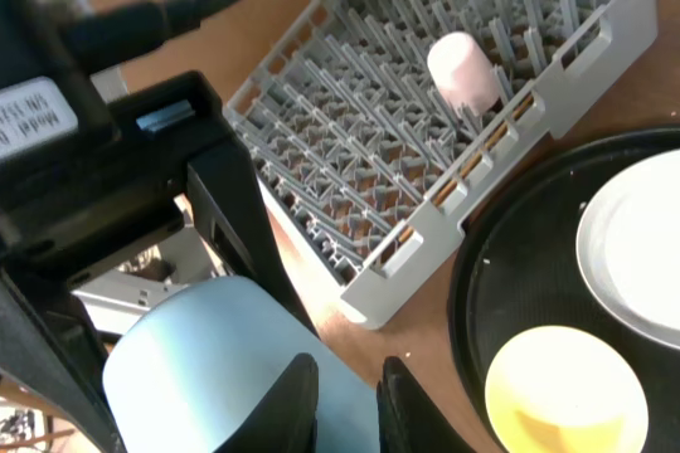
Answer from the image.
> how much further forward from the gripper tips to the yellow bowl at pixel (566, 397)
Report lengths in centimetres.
20.0cm
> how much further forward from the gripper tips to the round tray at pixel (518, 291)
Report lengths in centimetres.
29.4cm
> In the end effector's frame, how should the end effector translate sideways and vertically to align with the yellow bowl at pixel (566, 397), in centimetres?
Right: 19.9cm / down: 22.4cm
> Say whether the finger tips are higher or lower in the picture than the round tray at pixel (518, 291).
Lower
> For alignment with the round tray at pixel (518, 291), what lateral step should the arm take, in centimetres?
Right: 18.2cm
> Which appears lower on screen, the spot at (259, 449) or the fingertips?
The spot at (259, 449)
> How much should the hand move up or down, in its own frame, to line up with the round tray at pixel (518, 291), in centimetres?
Down: 17.2cm
